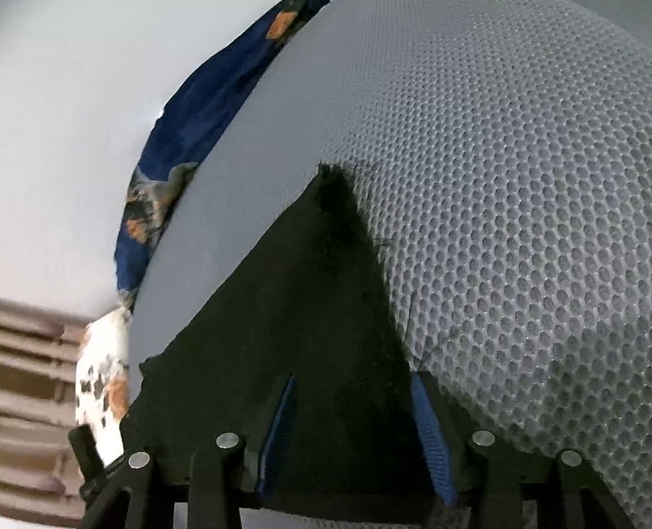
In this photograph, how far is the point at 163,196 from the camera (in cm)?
58.1

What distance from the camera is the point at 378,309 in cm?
14.9

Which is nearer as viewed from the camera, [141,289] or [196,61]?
[196,61]

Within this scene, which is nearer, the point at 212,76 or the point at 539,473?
the point at 539,473

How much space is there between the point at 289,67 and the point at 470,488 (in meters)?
0.443

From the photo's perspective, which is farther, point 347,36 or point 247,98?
point 247,98

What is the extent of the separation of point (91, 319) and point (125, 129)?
1044 mm

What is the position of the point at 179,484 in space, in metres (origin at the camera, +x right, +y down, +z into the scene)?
(-0.041, 0.056, 0.060)

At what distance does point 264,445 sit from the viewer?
0.072m

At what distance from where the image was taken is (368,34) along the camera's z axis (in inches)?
9.37

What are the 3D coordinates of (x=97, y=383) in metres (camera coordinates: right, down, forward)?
(-0.834, 0.389, 0.818)

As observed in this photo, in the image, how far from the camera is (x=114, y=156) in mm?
575

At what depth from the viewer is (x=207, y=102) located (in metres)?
0.452

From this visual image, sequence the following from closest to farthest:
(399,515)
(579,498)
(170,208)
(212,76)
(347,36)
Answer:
(579,498) < (399,515) < (347,36) < (212,76) < (170,208)

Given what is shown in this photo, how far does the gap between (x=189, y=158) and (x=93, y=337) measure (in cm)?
90.6

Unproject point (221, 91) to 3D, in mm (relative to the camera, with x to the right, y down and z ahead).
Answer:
(-179, -293, 439)

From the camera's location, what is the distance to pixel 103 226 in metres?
0.735

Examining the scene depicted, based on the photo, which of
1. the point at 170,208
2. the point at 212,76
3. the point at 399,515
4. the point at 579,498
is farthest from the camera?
the point at 170,208

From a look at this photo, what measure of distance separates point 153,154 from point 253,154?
0.338 meters

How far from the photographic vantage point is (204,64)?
441mm

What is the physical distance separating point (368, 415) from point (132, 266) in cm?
84.5

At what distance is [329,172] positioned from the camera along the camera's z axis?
204 mm

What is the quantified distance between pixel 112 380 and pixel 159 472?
1049 mm
